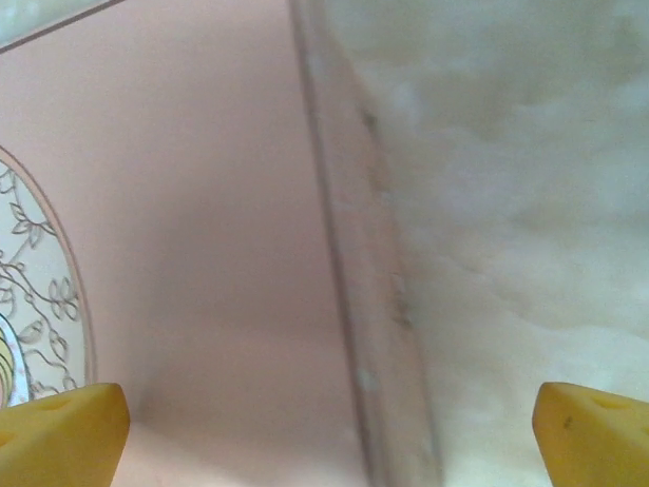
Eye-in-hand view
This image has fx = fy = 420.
Figure out whether the surface at (225, 311) or the surface at (434, 277) is nearer the camera.
the surface at (225, 311)
Figure out whether the surface at (411, 20) or the surface at (274, 20) is nearer the camera.
the surface at (274, 20)
How far apart, point to point, are the surface at (274, 20) and the surface at (434, 277) (mm)?
~108 millimetres
What depth does the camera see the surface at (628, 212) at (mm)?
~139 millimetres
Give me the depth of the surface at (449, 268). (in mm)
~157 millimetres
The surface at (633, 59): less than 200 millimetres from camera? (Y/N)
Y
